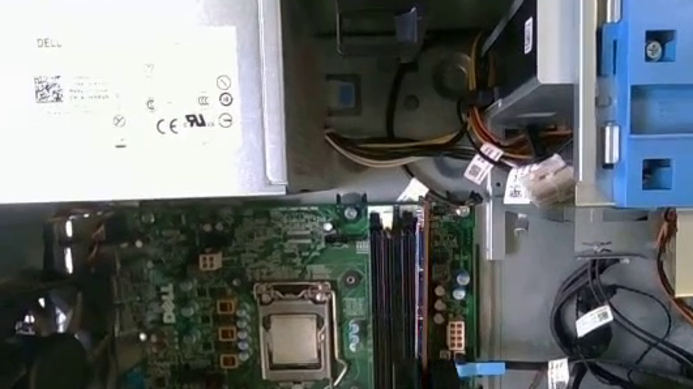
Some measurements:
**Question:** Determine the physical width of the CPU socket. Measure in metres.
**Answer:** around 0.048m

